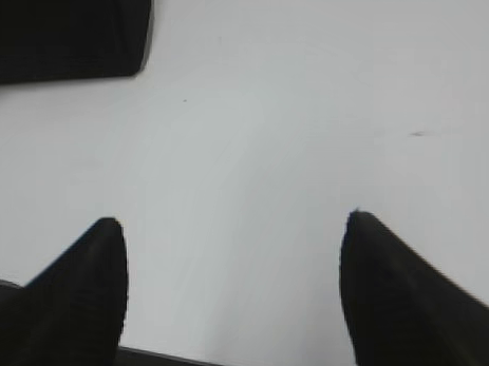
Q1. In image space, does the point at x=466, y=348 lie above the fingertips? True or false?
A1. false

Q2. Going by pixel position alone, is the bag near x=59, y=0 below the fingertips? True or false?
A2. false

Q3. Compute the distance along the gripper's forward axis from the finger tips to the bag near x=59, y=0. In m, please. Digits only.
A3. 0.270

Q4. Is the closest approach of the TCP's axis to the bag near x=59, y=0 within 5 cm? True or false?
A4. false

